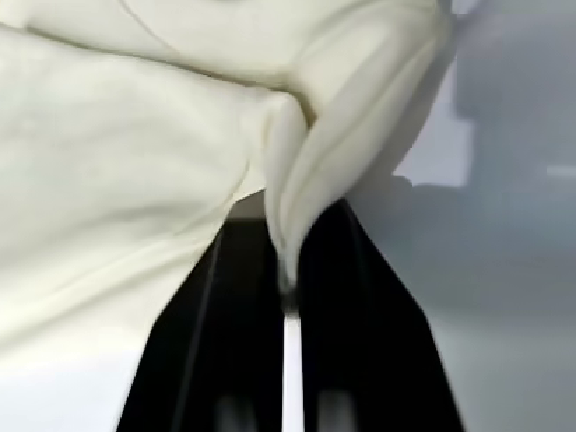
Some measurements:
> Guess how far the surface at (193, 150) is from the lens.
118 mm
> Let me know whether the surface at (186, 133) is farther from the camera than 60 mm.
Yes
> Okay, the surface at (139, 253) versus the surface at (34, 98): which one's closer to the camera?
The surface at (139, 253)
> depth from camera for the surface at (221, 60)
121 mm
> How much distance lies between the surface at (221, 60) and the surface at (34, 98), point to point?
80 mm
